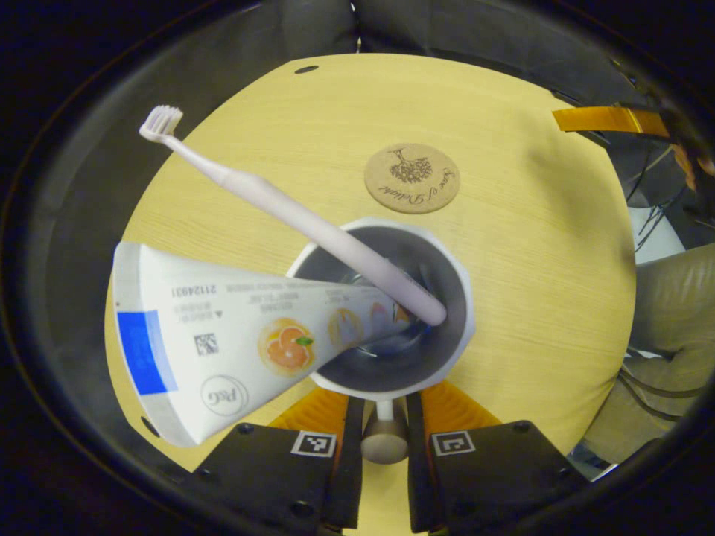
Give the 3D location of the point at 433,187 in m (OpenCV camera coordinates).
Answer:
(0.070, -0.088, 0.204)

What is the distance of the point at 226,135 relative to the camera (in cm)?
28.9

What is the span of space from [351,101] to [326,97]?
0.049m

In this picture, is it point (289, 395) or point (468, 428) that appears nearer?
point (468, 428)

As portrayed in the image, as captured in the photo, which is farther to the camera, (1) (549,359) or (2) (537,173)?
(2) (537,173)

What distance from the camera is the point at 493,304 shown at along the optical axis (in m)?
0.171

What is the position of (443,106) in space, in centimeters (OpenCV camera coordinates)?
(10.5, -24.5, 22.7)

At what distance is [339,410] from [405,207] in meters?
0.187

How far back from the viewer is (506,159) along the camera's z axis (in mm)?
198

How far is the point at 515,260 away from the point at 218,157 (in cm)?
41.2

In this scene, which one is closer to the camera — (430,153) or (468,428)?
(468,428)

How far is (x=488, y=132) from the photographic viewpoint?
0.208 m

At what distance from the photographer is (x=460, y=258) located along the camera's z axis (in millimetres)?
186

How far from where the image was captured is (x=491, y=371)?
0.158 metres

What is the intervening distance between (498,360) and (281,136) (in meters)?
0.376

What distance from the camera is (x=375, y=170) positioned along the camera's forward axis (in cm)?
21.8

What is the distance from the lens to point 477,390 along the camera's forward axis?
15.6cm

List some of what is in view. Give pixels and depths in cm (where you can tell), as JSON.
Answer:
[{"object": "pale toothbrush", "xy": [266, 197]}, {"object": "round cork coaster", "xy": [412, 177], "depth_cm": 21.1}, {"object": "white cup", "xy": [458, 298]}, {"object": "wooden table", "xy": [541, 246], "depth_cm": 17.3}, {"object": "orange strip", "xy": [608, 120]}, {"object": "white toothpaste tube", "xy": [206, 335]}]
